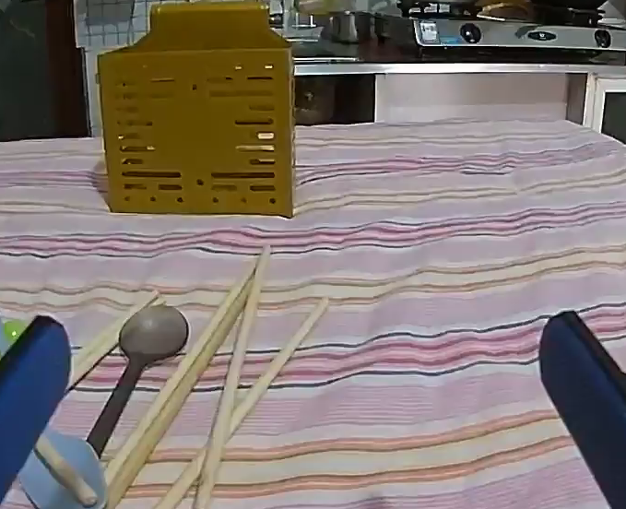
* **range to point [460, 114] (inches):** 52.4
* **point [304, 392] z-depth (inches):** 10.2
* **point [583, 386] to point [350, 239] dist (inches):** 12.2
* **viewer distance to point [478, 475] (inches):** 8.1
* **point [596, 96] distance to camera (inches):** 52.2
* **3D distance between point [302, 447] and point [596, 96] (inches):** 55.7
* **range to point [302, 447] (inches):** 8.9
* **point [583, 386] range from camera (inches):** 3.6
